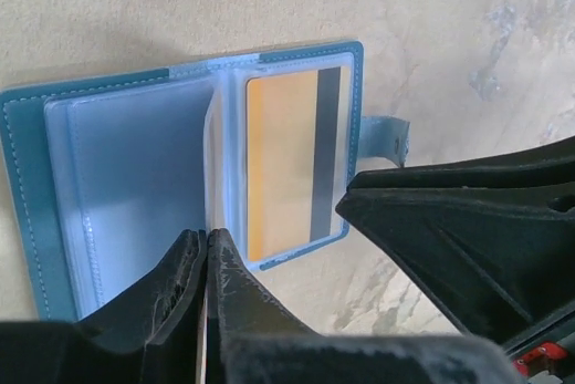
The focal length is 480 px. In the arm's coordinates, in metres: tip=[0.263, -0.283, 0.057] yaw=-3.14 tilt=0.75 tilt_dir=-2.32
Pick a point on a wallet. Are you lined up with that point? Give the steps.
Wallet: at (207, 144)
Where the gripper would land, going straight down: (147, 191)
Offset right in the image ≈ 0.026 m
Offset up in the image ≈ 0.016 m
Image right, in the arm's axes = (cos(yaw), sin(yaw)) = (cos(-3.14), sin(-3.14)) = (-1.000, -0.002)
Image up, in the arm's axes = (-sin(yaw), cos(yaw)) = (0.002, -1.000)
Move = offset right * image right + offset up * image up = 0.026 * (-1.000, -0.002) + 0.016 * (0.002, -1.000) = (-0.026, -0.016) m
New position = tip + move = (0.263, -0.283) + (-0.026, -0.016) = (0.237, -0.299) m
Distance to move = sqrt((-0.026)^2 + (-0.016)^2) = 0.031 m
Lined up (within 0.02 m)? 0.031 >= 0.02, so no
